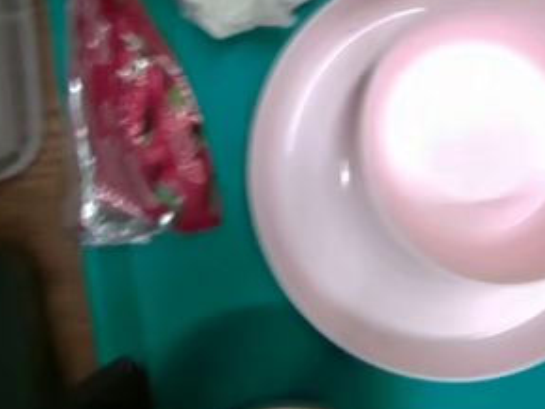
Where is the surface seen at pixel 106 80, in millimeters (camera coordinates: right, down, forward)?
(-65, -50, 258)

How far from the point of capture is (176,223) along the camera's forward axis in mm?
261

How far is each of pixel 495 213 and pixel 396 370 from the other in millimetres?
84

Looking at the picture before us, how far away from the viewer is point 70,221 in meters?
0.28

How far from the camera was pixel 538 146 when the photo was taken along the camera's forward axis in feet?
0.89

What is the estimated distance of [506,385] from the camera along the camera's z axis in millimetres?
282

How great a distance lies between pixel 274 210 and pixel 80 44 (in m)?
0.10

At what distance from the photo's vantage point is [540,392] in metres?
0.28

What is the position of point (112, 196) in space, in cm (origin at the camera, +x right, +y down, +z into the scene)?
(-6.2, -0.3, 25.8)

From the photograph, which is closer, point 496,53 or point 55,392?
point 496,53

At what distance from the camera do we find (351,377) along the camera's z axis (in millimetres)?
284

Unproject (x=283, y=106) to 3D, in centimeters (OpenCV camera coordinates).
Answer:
(0.6, -4.2, 26.5)

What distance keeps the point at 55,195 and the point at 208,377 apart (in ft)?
0.34

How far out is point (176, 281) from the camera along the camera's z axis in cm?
28.5

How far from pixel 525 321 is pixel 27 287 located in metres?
0.22

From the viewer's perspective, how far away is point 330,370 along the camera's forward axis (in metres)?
0.28

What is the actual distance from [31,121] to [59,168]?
23mm

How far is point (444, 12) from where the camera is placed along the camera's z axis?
0.25 metres

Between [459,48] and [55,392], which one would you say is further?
[55,392]

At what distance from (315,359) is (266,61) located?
138mm
